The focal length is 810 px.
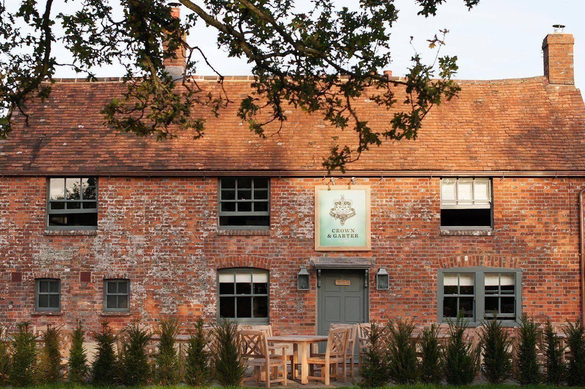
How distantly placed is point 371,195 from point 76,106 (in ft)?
27.7

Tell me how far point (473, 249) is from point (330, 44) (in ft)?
34.0

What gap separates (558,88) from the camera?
22246 mm

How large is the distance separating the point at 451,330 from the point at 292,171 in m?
6.67

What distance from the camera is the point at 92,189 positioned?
2021cm

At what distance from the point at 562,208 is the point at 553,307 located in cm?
239

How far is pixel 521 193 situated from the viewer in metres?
19.8

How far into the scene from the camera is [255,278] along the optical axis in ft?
64.8

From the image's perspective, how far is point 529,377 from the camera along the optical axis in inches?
553

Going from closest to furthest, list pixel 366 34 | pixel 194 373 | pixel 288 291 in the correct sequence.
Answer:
pixel 366 34
pixel 194 373
pixel 288 291

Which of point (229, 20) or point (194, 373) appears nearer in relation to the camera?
point (229, 20)

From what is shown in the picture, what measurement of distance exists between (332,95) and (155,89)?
2.48m

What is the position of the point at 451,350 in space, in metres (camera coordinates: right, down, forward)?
(2.76, 2.70, 14.11)

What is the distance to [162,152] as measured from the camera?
20381 mm

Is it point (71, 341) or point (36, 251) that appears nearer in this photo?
point (71, 341)

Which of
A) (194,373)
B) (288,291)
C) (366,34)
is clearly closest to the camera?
(366,34)

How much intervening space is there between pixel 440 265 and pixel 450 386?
6.02m

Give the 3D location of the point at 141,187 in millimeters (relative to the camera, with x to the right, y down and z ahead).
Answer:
(-3718, -178, 19947)

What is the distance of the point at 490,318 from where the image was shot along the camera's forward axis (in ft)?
62.4

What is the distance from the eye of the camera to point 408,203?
19749 millimetres

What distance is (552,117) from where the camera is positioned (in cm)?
2137

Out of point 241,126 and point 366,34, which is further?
point 241,126

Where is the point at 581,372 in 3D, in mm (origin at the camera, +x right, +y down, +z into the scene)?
(4955, 3058, 14019)
